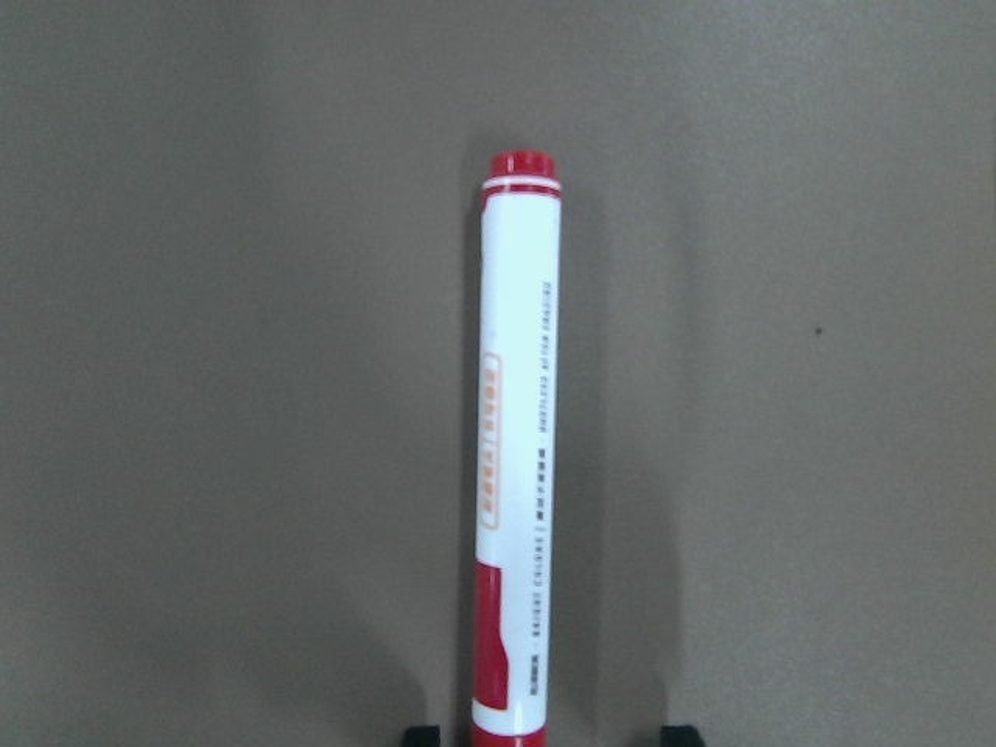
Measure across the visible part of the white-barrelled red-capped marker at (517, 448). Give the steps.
Physical span ≈ 1.4 cm
Edge pixels: (477, 448), (552, 449)
Span in pixels = √((552 − 477)² + (449 − 448)²) = 75 px
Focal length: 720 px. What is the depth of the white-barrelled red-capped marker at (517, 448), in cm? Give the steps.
Depth = focal length × physical span ÷ span in pixels = 720 × 1.4 ÷ 75 = 13.4 cm
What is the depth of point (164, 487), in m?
0.151
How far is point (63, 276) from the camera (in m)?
0.149
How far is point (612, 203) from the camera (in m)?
0.151
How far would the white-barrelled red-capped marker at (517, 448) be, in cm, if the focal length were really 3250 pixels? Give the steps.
Depth = focal length × physical span ÷ span in pixels = 3250 × 1.4 ÷ 75 = 60.7 cm
